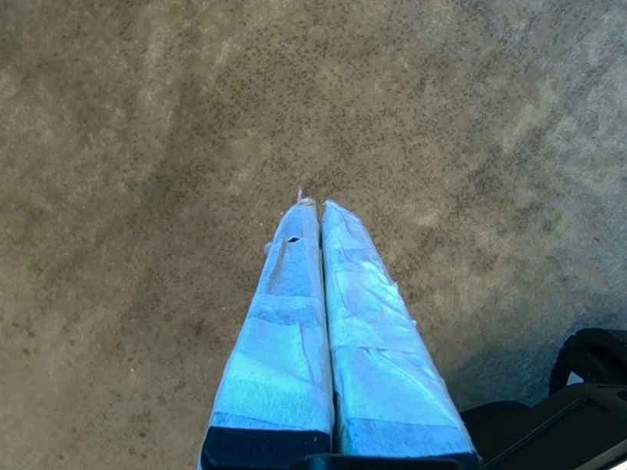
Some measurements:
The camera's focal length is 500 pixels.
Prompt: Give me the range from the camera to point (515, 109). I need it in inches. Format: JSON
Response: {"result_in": 20.2}

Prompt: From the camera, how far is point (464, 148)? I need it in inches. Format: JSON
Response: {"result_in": 20.3}

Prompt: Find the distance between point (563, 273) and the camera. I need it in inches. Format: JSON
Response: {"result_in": 21.5}

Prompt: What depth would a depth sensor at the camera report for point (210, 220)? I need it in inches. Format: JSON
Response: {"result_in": 19.9}

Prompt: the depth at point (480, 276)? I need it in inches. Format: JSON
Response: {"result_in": 21.2}

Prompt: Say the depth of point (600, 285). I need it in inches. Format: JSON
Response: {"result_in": 21.7}

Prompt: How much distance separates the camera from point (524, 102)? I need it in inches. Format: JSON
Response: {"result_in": 20.2}

